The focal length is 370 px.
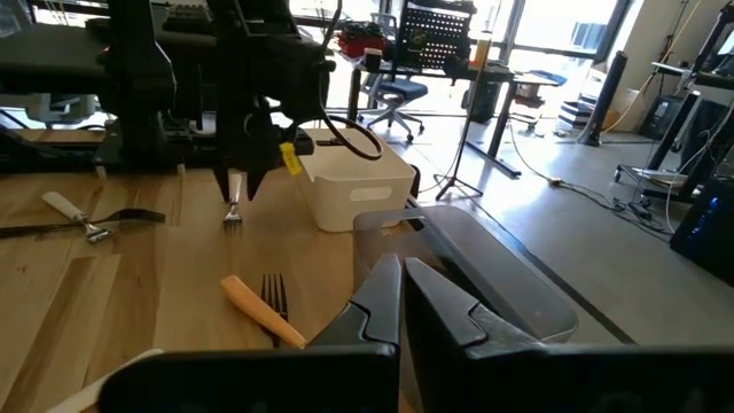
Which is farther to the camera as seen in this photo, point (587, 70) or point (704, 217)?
point (587, 70)

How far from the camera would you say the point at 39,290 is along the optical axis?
0.345 meters

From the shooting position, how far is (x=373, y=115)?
3.507 meters

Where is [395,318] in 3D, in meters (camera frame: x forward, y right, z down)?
(0.067, 0.004, 0.020)

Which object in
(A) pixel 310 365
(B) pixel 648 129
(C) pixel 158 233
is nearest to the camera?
(A) pixel 310 365

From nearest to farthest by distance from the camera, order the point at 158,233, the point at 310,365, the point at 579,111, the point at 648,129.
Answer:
the point at 310,365
the point at 158,233
the point at 579,111
the point at 648,129

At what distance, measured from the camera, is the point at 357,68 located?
7.737ft

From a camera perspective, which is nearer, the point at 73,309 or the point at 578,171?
the point at 73,309

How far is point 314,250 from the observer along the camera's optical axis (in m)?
0.459

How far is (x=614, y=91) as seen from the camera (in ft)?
13.152

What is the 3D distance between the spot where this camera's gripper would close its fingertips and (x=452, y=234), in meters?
0.338

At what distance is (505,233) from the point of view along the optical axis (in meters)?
2.297

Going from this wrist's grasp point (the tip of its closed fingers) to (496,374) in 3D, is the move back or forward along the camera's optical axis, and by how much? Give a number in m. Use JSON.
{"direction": "back", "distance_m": 0.062}

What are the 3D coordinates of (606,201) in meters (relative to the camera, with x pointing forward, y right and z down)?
(2.917, 1.838, -0.043)

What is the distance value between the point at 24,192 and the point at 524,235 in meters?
2.310

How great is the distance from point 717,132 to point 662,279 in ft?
4.260

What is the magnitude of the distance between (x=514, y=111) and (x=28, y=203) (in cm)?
410.6

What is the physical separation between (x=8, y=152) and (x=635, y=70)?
5721 millimetres

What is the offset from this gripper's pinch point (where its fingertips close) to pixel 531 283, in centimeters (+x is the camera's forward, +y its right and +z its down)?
(22.7, 13.3, 5.1)

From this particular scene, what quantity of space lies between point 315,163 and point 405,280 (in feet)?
1.791

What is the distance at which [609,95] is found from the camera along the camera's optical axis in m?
4.027

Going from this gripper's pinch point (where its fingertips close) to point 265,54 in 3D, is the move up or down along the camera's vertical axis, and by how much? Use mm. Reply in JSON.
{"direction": "up", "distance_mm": 168}

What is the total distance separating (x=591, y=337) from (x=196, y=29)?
1.849m

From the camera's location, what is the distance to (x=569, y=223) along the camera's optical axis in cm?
251.5

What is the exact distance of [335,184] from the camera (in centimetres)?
46.3

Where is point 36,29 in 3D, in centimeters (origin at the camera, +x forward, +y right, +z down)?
(103.9, -95.4, -50.1)

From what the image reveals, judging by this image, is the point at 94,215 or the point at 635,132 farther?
the point at 635,132
